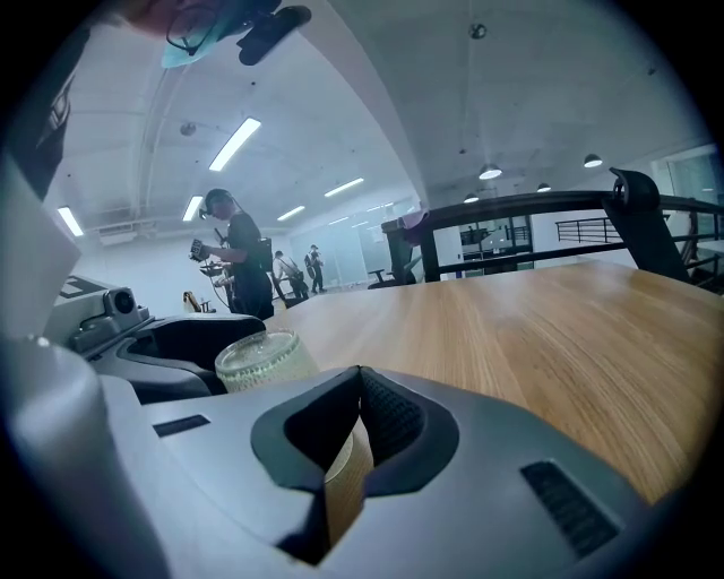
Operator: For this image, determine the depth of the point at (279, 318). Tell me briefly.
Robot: Maybe 0.57 metres.
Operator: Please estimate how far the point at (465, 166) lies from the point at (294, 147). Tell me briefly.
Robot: Approximately 4.20 metres.
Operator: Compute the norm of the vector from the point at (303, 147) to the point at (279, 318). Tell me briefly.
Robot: approx 3.85 metres
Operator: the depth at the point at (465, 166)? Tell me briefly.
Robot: About 3.56 metres from the camera.
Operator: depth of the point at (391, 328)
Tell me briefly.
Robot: Roughly 0.31 metres from the viewpoint.
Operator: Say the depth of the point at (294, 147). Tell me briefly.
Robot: The camera is 2.75 metres from the point at (294, 147).
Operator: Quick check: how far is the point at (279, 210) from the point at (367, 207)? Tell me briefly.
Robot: 2.86 metres
